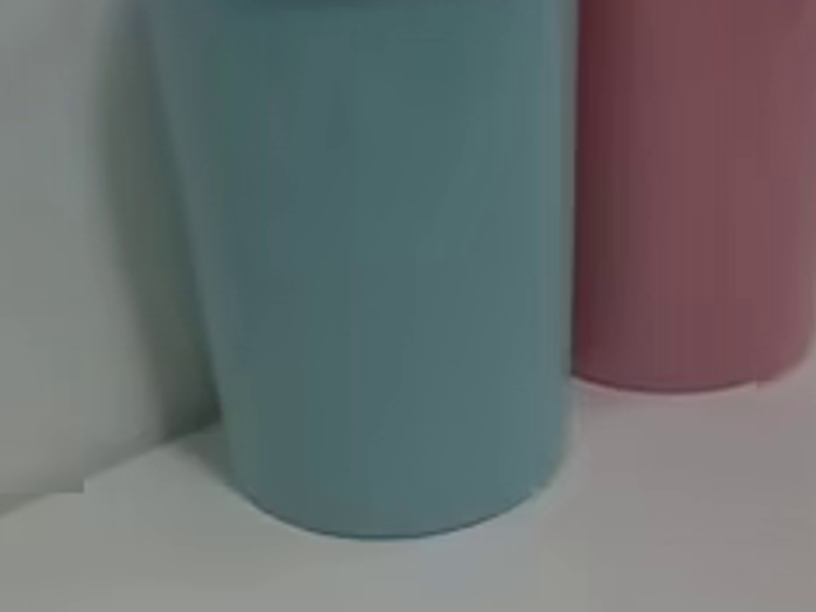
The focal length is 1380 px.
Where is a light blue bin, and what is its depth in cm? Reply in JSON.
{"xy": [369, 138], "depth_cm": 46.4}
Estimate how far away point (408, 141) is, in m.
0.47
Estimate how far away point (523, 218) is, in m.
0.51
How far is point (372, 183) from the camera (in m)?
0.47
